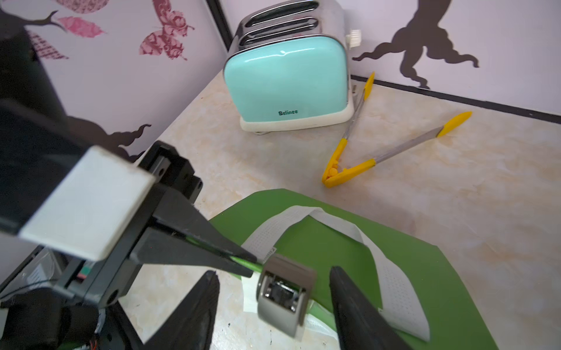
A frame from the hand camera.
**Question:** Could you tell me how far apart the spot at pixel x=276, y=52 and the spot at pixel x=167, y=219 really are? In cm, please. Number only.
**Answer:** 32.3

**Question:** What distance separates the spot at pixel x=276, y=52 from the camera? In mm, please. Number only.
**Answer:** 351

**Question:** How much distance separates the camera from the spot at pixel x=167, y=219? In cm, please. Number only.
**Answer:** 13.3

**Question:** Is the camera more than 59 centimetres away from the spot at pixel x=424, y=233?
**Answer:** No

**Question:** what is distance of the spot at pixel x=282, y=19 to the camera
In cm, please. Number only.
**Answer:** 38.9

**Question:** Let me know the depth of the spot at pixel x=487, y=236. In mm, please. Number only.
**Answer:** 309

